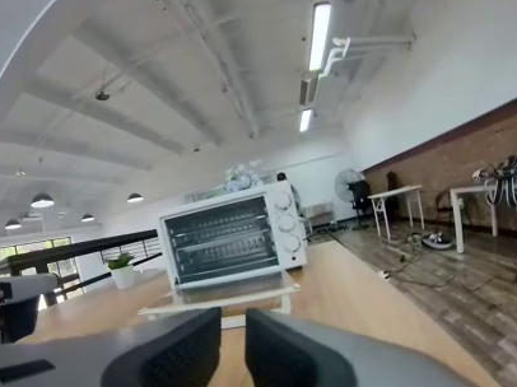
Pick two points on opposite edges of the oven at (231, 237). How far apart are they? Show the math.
Real span ≈ 42.1 cm
Endpoints: (164, 253), (301, 221)
Apparent span = √((301 − 164)² + (253 − 221)²) = 141 px
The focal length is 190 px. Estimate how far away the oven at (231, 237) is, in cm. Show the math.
Depth = focal length × real span ÷ apparent span = 190 × 42.1 ÷ 141 = 56.7 cm
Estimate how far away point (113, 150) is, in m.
5.188
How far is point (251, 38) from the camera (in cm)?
232.8
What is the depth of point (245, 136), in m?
6.000
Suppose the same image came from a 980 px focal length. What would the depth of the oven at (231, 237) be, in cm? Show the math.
Depth = focal length × real span ÷ apparent span = 980 × 42.1 ÷ 141 = 292.6 cm
